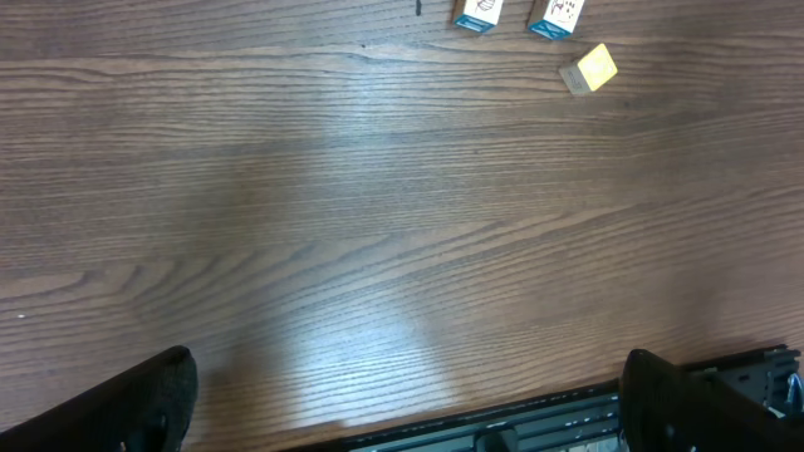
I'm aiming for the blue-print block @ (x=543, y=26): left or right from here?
right
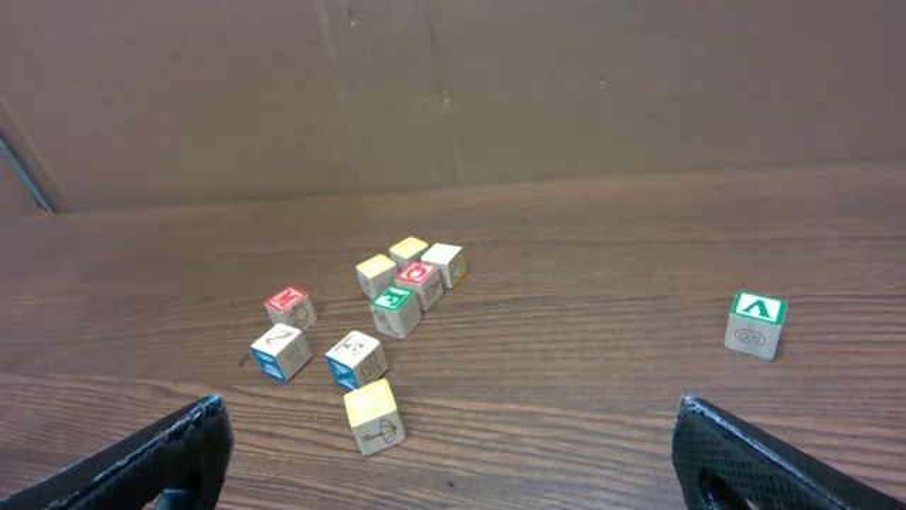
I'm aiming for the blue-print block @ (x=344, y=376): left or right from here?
left
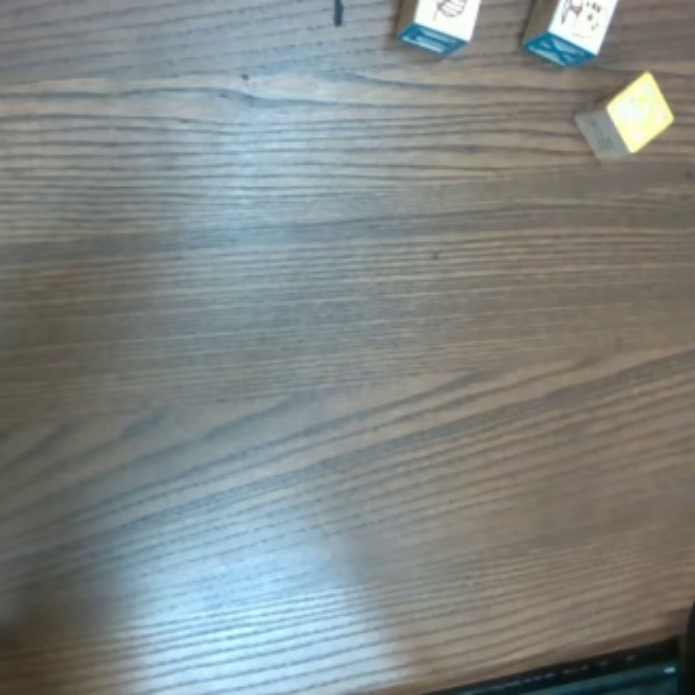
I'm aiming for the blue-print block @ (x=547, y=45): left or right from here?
right
